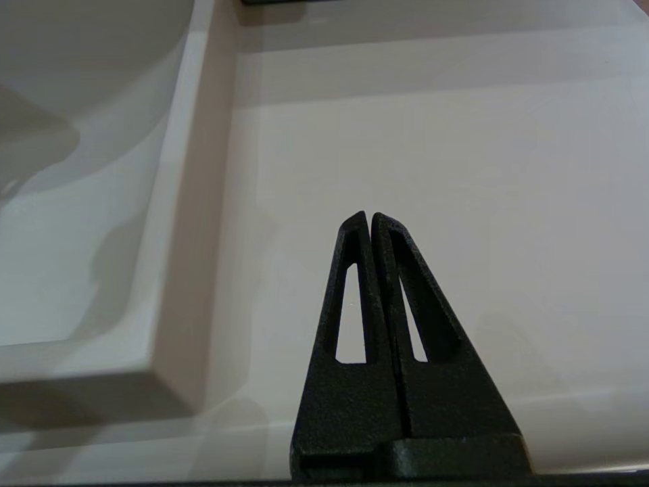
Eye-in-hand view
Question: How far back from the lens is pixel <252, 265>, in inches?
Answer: 11

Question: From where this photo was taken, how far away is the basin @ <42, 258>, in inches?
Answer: 13

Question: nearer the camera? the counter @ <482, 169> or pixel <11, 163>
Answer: counter @ <482, 169>

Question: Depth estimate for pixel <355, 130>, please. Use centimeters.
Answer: 33

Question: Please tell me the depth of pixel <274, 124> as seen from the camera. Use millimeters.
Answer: 341

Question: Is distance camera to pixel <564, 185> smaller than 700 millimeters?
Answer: yes

